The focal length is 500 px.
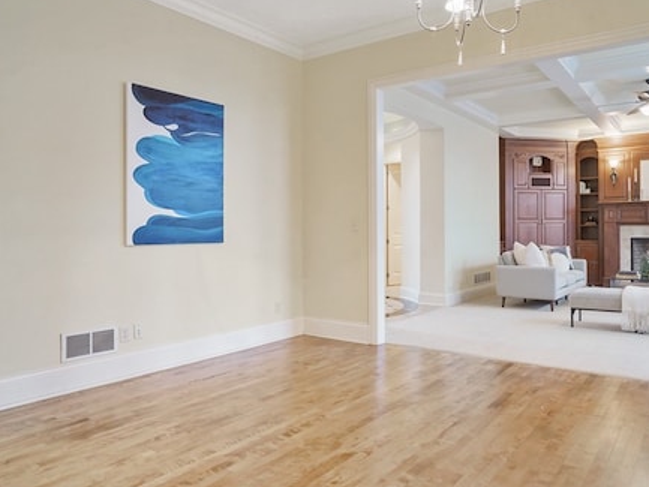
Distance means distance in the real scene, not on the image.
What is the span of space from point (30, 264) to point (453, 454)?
2.81 m

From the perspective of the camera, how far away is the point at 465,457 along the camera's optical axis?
242cm

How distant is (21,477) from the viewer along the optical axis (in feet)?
7.83

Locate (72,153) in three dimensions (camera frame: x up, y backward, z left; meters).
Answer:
(0.62, -3.56, 1.71)

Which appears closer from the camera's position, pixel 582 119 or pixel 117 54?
pixel 117 54

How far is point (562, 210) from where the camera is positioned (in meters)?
9.66

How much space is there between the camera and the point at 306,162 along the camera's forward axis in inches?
212

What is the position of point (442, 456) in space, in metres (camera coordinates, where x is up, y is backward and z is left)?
(-1.03, -2.44, -0.58)

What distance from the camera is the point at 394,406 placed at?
10.3ft

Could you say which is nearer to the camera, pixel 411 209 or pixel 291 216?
pixel 291 216

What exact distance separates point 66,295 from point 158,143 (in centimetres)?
132

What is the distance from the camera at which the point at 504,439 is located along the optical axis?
2603 millimetres

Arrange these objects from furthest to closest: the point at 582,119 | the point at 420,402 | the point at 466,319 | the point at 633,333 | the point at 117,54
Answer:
the point at 582,119
the point at 466,319
the point at 633,333
the point at 117,54
the point at 420,402

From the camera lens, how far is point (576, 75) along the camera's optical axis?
5.65 m

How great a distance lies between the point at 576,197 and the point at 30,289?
952 cm

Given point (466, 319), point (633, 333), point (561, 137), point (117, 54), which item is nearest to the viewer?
point (117, 54)

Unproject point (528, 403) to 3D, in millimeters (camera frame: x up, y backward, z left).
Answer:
(-1011, -3121, -1289)

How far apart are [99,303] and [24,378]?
2.09ft

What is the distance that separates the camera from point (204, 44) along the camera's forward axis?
14.4 ft

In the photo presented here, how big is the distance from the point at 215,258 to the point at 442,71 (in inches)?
103

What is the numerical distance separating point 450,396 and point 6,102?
338 cm

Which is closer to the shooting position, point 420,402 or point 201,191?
point 420,402

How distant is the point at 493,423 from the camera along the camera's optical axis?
2.83 meters
